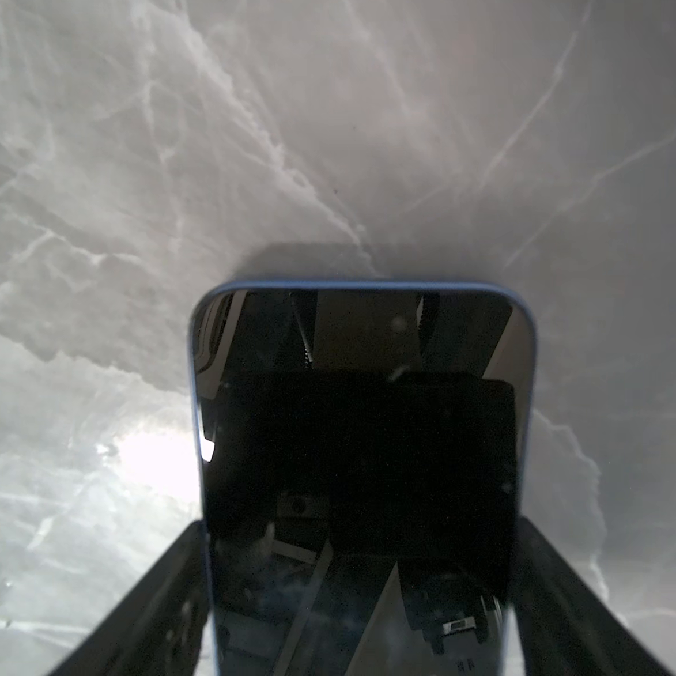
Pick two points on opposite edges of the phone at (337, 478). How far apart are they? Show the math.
Real span ≈ 6.9 cm
Endpoints: (201, 478), (520, 478)
Span in the image = 520 − 201 = 319 px
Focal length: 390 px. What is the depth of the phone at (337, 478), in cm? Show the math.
Depth = focal length × real span ÷ span in the image = 390 × 6.9 ÷ 319 = 8.4 cm
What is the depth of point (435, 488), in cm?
8.4
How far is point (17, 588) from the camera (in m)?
0.099
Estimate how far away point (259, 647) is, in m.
0.090
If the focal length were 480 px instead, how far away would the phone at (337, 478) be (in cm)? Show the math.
Depth = focal length × real span ÷ span in the image = 480 × 6.9 ÷ 319 = 10.4 cm
